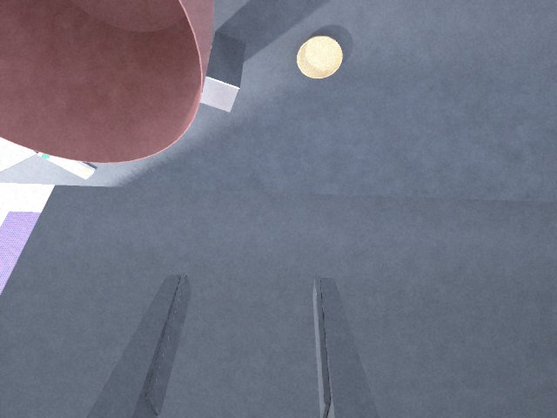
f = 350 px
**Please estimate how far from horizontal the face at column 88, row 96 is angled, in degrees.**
84

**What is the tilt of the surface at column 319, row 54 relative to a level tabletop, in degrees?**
0

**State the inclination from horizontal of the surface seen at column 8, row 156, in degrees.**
0

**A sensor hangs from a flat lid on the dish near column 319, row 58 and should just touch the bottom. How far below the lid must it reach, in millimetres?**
8

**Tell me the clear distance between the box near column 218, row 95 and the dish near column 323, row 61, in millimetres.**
66

